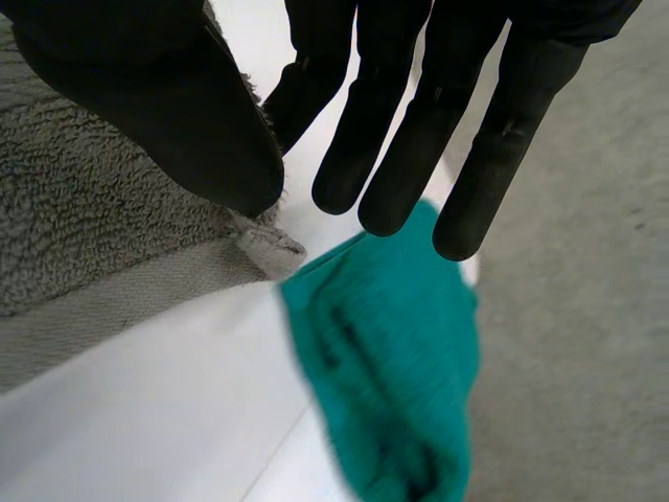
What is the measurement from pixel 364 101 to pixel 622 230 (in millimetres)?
554

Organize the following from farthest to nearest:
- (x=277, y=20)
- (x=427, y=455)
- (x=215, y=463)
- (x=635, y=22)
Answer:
(x=635, y=22) > (x=277, y=20) > (x=427, y=455) > (x=215, y=463)

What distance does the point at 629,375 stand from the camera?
619mm

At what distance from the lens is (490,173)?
11.8cm

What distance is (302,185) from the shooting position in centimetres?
30.2

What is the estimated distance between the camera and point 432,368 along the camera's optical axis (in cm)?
26.2

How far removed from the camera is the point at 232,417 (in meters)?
0.21

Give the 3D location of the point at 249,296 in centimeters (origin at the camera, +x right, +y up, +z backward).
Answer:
(-4.7, -2.8, -23.9)

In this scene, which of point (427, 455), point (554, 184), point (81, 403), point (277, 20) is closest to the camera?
point (81, 403)

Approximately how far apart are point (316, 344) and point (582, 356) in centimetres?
57.0

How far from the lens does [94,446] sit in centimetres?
16.0

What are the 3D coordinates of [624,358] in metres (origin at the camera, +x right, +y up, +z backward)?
(0.440, -0.166, -0.611)

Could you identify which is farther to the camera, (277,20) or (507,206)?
(507,206)

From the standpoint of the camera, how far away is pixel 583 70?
0.49 meters

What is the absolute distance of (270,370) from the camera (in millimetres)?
240

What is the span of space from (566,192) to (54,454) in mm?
599

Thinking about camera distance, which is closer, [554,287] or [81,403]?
[81,403]

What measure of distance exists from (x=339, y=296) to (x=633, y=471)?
0.75 metres

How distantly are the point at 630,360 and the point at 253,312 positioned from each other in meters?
0.63

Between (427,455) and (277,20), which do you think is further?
(277,20)

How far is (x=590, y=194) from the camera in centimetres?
53.9

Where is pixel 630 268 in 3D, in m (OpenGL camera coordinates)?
(0.408, -0.028, -0.555)

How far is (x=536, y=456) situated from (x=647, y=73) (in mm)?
664
